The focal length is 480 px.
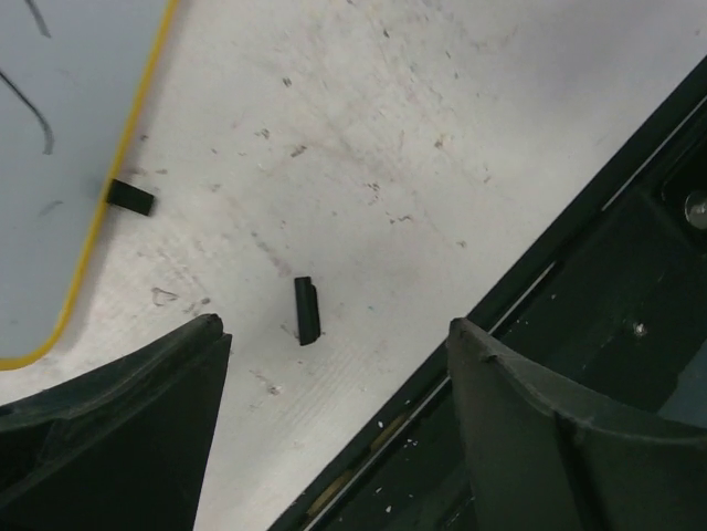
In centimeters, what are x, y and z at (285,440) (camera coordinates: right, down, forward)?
(-4.2, 10.9, 29.5)

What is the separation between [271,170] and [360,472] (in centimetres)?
20.1

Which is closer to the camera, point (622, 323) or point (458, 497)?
point (458, 497)

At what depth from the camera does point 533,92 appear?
346 mm

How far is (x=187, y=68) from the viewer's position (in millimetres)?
291

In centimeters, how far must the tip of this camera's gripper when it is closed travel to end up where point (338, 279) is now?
15.8

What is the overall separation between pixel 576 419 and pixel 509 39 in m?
0.34

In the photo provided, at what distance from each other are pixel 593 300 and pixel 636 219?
0.07m

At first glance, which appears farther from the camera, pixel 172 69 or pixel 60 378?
pixel 172 69

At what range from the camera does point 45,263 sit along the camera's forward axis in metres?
0.23

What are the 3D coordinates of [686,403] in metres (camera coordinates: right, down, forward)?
(0.257, 0.106, 0.364)

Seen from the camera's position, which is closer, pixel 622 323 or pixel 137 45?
pixel 137 45

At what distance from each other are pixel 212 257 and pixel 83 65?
0.388ft

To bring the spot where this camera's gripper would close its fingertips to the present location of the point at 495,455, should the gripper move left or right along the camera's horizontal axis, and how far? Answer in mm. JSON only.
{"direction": "right", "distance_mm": 35}

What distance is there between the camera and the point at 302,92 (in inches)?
12.07

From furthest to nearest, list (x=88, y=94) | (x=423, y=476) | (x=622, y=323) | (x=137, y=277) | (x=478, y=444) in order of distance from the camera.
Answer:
(x=622, y=323), (x=423, y=476), (x=137, y=277), (x=88, y=94), (x=478, y=444)

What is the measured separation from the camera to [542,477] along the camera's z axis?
0.07 m

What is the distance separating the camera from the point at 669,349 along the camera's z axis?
36.2cm

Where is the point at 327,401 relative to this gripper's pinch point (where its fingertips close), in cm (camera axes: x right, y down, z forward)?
(-1.1, 6.7, 15.3)

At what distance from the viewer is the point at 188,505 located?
0.12m

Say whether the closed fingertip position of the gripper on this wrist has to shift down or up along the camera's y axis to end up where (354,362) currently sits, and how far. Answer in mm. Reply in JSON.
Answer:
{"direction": "down", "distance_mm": 43}

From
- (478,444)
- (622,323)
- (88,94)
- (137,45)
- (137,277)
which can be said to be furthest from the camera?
(622,323)

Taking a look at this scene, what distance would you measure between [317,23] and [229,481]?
29.3cm

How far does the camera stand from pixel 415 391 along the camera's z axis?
317 millimetres

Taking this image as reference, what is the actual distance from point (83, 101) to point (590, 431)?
25.3cm

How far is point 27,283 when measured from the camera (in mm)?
221

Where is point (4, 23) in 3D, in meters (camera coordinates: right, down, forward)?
(-0.136, -0.094, 0.185)
